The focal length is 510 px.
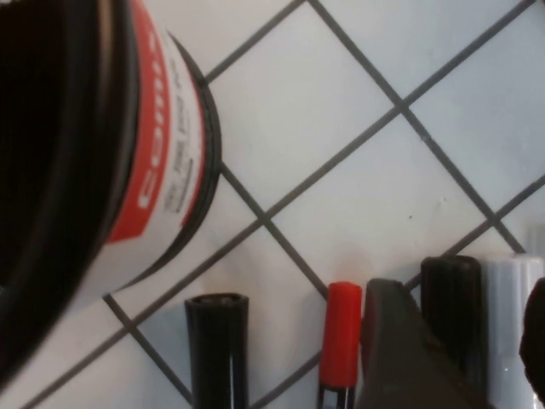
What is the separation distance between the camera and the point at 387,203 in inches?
5.59

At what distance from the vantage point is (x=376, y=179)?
14.2cm

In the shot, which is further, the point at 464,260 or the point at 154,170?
the point at 464,260

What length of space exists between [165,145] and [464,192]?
93mm

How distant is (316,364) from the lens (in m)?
0.143

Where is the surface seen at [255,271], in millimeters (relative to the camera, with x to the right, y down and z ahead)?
(-3, 17, 144)

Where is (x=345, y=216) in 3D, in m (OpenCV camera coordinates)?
(0.022, 0.001, 0.143)

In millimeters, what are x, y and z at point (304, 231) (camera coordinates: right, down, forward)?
(10, 6, 143)

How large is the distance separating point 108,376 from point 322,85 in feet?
0.330

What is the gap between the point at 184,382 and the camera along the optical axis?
145mm

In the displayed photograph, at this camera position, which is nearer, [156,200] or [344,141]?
[156,200]

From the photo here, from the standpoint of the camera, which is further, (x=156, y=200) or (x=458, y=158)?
(x=458, y=158)

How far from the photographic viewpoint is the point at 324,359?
5.39 inches

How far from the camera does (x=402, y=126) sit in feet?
0.464

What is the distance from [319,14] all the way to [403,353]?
0.323 feet

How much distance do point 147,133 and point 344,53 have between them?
89mm

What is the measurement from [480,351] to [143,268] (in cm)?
8.5

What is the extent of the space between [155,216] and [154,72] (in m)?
0.023

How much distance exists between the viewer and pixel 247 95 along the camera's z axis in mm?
144

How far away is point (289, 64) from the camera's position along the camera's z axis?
143 millimetres

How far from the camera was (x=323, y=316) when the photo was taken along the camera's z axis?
0.143 metres
